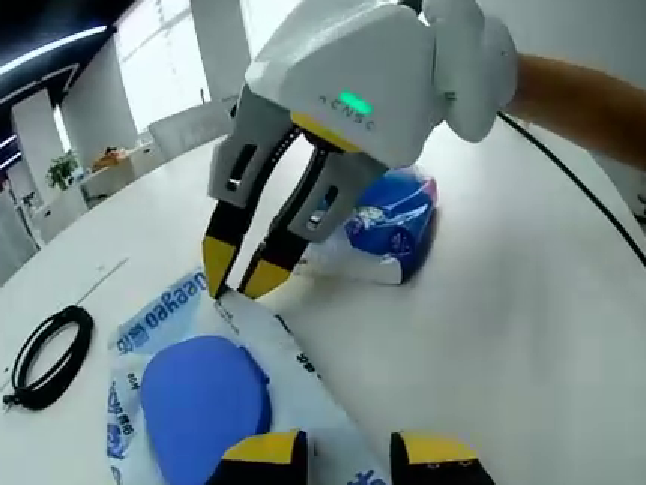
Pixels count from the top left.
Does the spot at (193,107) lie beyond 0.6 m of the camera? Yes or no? Yes.
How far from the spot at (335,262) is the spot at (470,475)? 0.168 m.
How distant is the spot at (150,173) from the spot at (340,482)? 1.009 m.
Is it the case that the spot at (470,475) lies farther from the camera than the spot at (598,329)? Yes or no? No.
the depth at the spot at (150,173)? 0.882 m.
